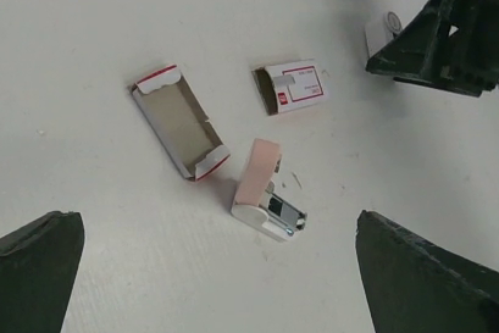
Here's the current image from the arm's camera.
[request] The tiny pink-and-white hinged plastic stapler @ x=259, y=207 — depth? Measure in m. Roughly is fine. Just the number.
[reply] 0.32
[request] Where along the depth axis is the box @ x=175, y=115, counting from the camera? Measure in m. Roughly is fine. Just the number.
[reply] 0.32
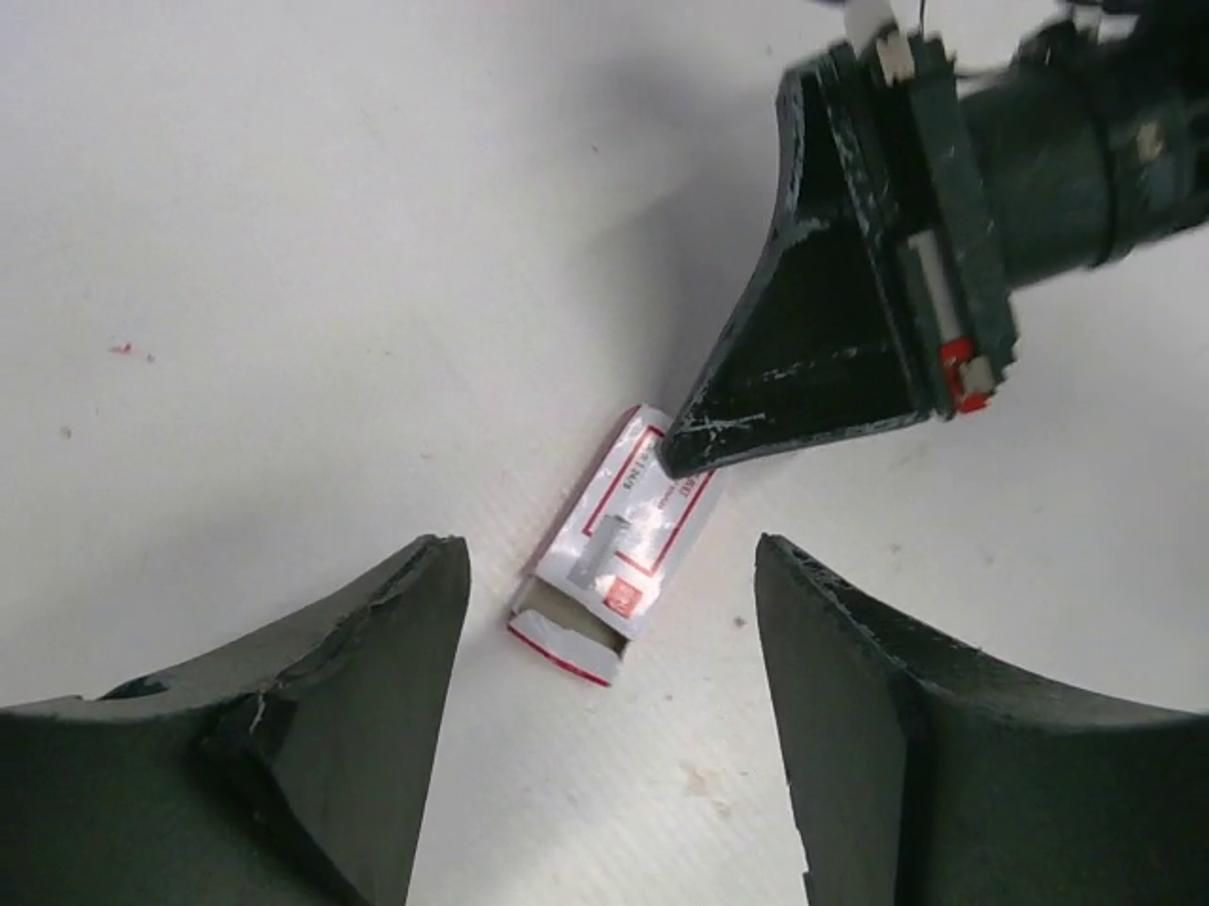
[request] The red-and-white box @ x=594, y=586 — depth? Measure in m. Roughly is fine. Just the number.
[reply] 0.23
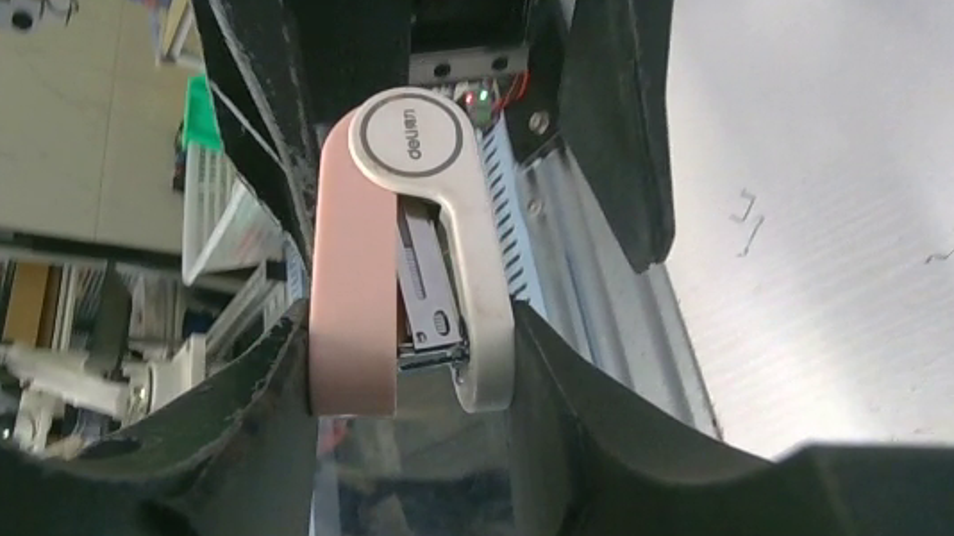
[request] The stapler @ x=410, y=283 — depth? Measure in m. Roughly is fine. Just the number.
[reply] 0.13
